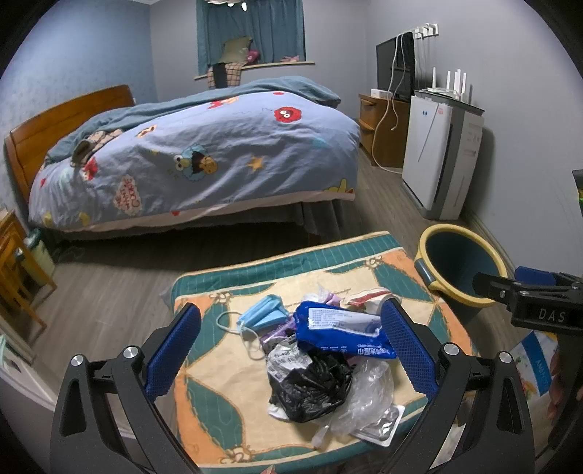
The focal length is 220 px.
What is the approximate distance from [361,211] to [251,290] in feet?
2.509

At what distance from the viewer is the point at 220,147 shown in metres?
0.591

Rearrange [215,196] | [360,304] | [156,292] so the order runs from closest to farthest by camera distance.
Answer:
[360,304], [215,196], [156,292]

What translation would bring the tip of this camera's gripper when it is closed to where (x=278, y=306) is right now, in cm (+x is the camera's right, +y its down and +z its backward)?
(-2.3, 7.7, -24.1)

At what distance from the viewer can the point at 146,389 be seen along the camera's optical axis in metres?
0.051

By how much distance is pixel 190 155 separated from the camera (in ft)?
1.981

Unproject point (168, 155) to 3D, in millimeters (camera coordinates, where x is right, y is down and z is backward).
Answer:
(-395, -275, -606)

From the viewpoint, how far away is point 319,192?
1.876 ft

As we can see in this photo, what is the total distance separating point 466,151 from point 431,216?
1.224ft

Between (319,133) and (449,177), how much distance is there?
705mm

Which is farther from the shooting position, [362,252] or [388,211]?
[388,211]

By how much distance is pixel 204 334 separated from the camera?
1.159ft

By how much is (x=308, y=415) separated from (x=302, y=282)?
0.266 metres

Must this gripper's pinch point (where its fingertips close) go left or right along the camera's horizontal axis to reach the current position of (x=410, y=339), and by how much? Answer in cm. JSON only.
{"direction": "right", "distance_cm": 4.9}

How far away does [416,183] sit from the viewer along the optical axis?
40.54 inches

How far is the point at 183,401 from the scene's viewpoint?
9.97 inches

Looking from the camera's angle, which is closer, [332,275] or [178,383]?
[178,383]

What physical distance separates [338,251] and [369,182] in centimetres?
93.9

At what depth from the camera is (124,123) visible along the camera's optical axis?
820 mm

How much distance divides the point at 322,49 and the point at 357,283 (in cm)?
305.4

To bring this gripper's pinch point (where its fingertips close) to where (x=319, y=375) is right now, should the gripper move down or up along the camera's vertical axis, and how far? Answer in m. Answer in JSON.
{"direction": "down", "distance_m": 0.128}

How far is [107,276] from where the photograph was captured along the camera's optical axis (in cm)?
76.4

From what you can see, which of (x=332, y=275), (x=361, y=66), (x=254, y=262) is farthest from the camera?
(x=361, y=66)

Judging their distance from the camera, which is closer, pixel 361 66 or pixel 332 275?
pixel 332 275

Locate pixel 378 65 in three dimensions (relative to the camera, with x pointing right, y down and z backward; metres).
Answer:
(0.738, -1.497, -1.372)

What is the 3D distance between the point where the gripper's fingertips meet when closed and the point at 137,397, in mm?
100

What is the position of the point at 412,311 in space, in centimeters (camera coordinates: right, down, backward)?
(22.4, 13.2, -36.0)
